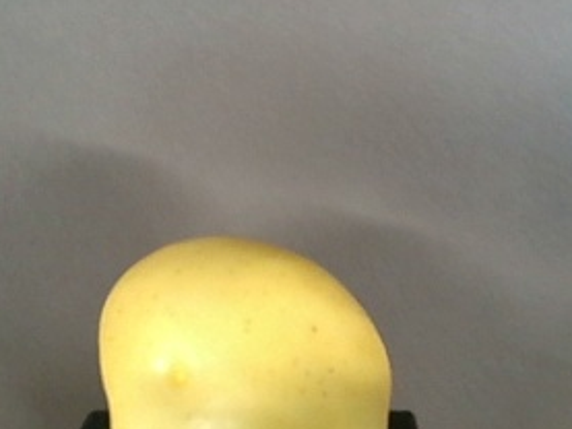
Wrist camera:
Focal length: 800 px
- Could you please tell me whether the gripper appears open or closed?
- Partly open, around an object
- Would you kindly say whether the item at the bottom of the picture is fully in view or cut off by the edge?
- It is cut off by the bottom edge of the picture.
- Along the viewing direction, how far away is the potato @ [238, 386], in cm?
- About 13.8 centimeters
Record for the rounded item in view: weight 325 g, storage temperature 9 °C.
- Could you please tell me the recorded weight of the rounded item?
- 325 g
- Quick one: depth of pixel [345, 316], in cm?
- About 15.0 centimeters
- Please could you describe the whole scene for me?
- A rounded, smooth yellow object with small dark specks sits at the bottom of the photo, with small dark parts, likely gripper tips, on either side of it. Behind it is a plain grey surface with soft shadows and little else to see.
